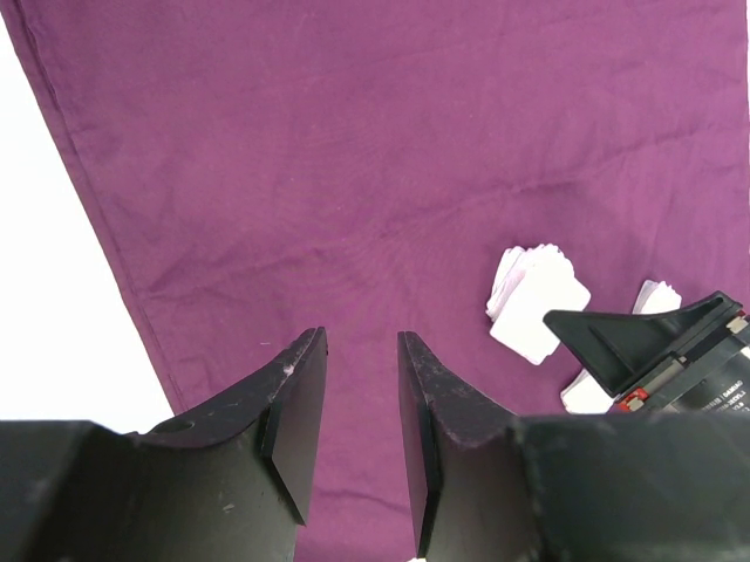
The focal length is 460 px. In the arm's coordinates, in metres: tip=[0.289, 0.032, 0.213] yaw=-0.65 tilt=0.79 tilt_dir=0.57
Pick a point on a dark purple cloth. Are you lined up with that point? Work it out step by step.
Dark purple cloth: at (290, 166)
Spot straight below the gripper: (279, 270)
Offset right in the image ≈ 0.009 m
Offset up in the image ≈ 0.072 m
Image right, in the arm's axes = (cos(yaw), sin(yaw)) = (cos(-0.65), sin(-0.65)) = (0.796, -0.605)
Image up, in the arm's axes = (-sin(yaw), cos(yaw)) = (0.605, 0.796)
Move = offset right × image right + offset up × image up = 0.009 × (0.796, -0.605) + 0.072 × (0.605, 0.796) = (0.051, 0.052) m
Goal = tip + move = (0.289, 0.032) + (0.051, 0.052) = (0.340, 0.084) m
Length of the move = √(0.051² + 0.052²) = 0.073 m
Lined up (within 0.02 m)? 0.073 ≥ 0.02, so no
